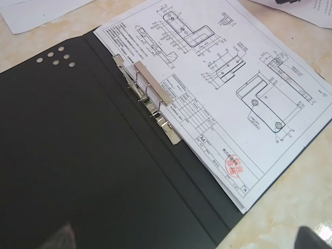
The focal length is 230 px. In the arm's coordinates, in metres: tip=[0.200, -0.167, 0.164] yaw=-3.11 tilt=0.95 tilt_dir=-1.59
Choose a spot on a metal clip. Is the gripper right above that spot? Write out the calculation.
Metal clip: at (147, 89)
Going straight down, the gripper lands at: (169, 240)
Gap right in the image ≈ -0.030 m
Gap up in the image ≈ 0.153 m
Image right, in the arm's axes = (cos(yaw), sin(yaw)) = (cos(-3.11), sin(-3.11)) = (-1.000, -0.032)
Image up, in the arm's axes = (-sin(yaw), cos(yaw)) = (0.032, -1.000)
Move = gap right × image right + gap up × image up = -0.030 × (-1.000, -0.032) + 0.153 × (0.032, -1.000) = (0.035, -0.152) m
New position = tip + move = (0.200, -0.167) + (0.035, -0.152) = (0.235, -0.319) m
Distance to move = √(0.035² + (-0.152)²) = 0.156 m
Lined up (within 0.02 m)? 0.156 ≥ 0.02, so no
